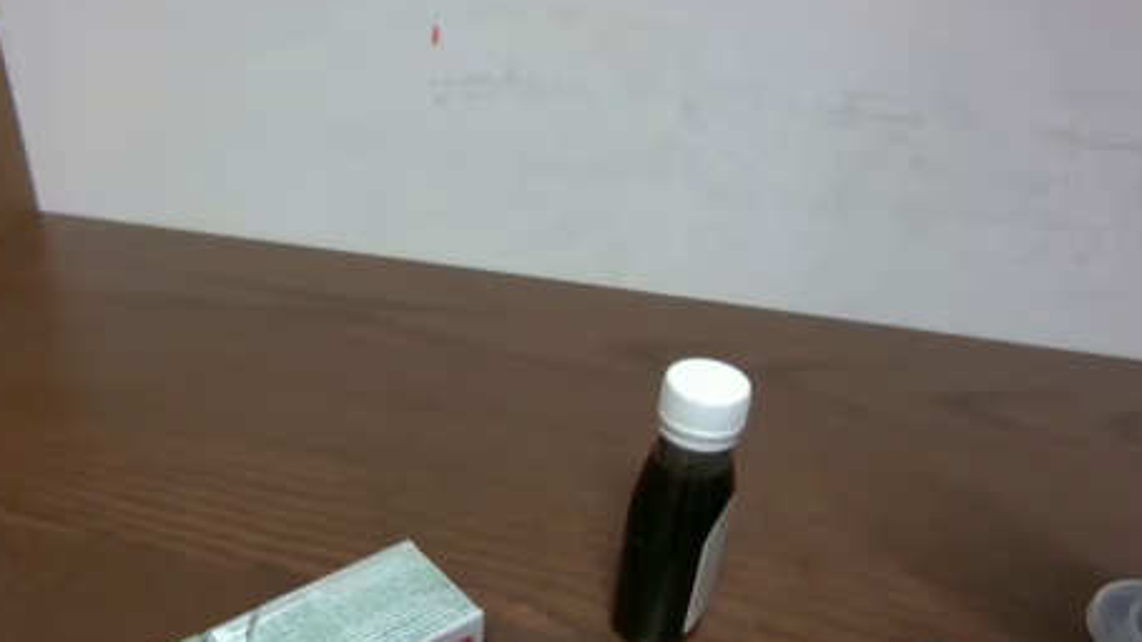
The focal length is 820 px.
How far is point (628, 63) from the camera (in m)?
0.532
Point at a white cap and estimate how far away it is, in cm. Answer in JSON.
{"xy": [706, 387], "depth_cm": 27.2}
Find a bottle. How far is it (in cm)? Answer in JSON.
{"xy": [673, 542], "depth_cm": 29.2}
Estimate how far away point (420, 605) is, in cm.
29.3
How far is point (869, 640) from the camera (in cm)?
32.9
